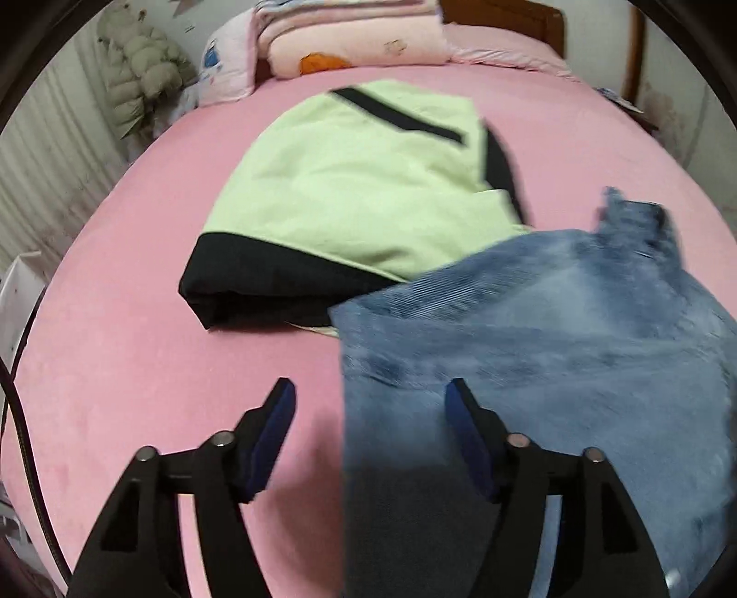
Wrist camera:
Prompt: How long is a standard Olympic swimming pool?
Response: 50 metres

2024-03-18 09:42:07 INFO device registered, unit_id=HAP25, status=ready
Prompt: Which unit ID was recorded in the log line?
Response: The unit ID recorded was HAP25.

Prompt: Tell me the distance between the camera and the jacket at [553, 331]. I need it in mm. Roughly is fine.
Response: 149 mm

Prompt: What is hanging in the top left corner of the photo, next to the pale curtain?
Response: It is a puffy, quilted greyish-green jacket or coat.

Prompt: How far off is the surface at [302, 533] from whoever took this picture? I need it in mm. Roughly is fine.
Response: 122 mm

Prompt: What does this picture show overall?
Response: A two-fingered black gripper is held above a bed with a pink sheet, where some clothes are lying.

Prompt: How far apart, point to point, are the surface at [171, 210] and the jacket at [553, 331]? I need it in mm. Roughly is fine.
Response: 477 mm

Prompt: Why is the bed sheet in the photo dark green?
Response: It isn't; the sheet is pink.

